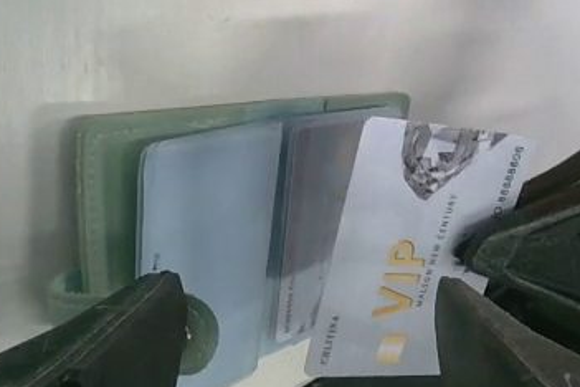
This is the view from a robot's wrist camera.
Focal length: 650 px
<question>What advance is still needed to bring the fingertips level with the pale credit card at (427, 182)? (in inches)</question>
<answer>1.6 inches</answer>
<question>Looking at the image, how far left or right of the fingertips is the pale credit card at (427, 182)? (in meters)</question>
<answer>0.032 meters to the right</answer>
